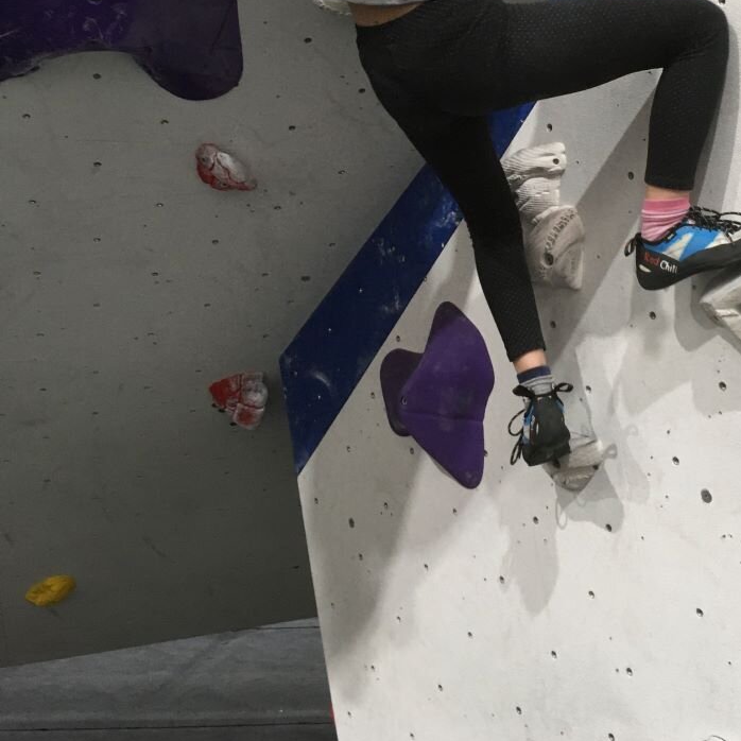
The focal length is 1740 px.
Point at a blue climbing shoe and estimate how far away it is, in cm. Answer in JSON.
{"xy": [700, 246], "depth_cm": 250.8}
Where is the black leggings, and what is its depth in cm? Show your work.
Location: (536, 67)
Opposite edges: (414, 145), (725, 29)
Span in pixels = √((725 - 414)² + (145 - 29)²) = 332 px
Real span ≈ 47.8 cm
Depth = focal length · real span / span in pixels = 1740 · 47.8 / 332 = 250.5 cm
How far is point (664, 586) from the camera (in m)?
2.69
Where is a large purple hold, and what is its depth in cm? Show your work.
Location: (442, 394)
Opposite edges: (438, 307), (454, 480)
Span in pixels = √((454 - 438)² + (480 - 307)²) = 174 px
Real span ≈ 30.4 cm
Depth = focal length · real span / span in pixels = 1740 · 30.4 / 174 = 304.0 cm
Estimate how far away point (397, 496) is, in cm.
316.8
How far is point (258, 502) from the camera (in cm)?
374.1
